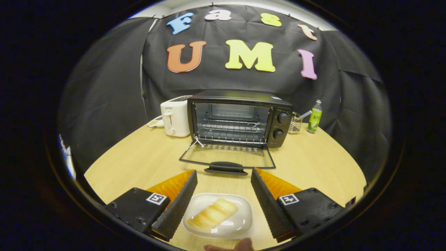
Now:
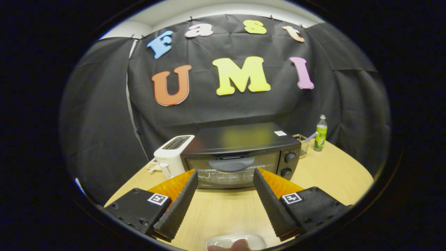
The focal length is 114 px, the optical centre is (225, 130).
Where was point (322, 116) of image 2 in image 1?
[318, 101]
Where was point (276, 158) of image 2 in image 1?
[270, 115]
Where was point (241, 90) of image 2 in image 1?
[248, 67]
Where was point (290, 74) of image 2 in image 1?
[295, 62]
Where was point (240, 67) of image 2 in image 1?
[250, 49]
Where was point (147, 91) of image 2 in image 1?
[161, 60]
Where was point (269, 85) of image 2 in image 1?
[274, 67]
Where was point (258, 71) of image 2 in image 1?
[266, 55]
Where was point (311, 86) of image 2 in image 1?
[314, 77]
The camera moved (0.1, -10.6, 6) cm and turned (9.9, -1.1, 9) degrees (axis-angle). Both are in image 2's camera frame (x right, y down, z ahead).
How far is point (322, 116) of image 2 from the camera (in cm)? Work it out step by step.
In image 1: (318, 101)
Lens distortion: too large to triangulate
Estimated depth ≈ 40.3 cm
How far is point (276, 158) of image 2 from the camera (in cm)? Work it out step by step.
In image 1: (270, 115)
Lens distortion: too large to triangulate
Estimated depth ≈ 26.8 cm
